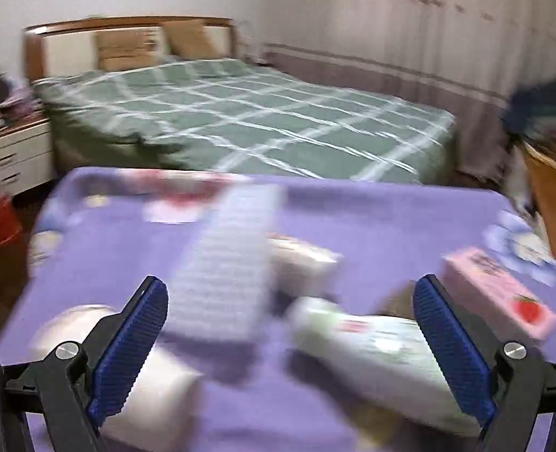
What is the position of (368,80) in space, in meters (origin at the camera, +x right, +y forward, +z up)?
(0.854, 2.824, 1.350)

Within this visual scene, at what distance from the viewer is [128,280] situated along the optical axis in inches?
10.79

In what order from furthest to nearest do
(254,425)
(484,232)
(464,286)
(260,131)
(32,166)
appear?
(32,166), (260,131), (484,232), (464,286), (254,425)

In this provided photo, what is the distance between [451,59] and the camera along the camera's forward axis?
2.337 metres

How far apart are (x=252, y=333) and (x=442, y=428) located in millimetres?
137

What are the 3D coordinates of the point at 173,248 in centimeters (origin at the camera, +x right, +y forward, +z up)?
(-10.4, 32.0, -2.3)

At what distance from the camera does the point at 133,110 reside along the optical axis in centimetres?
133.1

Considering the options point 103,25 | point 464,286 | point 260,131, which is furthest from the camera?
point 103,25

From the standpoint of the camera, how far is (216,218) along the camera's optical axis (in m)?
0.281

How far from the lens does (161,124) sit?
1.166 m

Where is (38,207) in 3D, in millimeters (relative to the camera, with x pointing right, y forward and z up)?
(-1421, 1604, 73)

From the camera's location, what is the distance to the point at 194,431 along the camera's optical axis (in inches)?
6.65

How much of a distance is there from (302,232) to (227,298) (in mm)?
156

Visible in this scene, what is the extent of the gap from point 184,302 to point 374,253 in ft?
0.665

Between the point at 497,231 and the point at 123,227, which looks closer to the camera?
the point at 123,227

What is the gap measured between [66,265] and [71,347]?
0.826 ft

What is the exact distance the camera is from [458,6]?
82.07 inches

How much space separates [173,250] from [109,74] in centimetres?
189.4

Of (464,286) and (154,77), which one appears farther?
(154,77)

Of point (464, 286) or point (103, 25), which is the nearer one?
point (464, 286)

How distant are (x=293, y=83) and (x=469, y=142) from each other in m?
1.616

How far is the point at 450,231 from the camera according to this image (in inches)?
14.88

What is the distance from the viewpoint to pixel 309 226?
371 millimetres
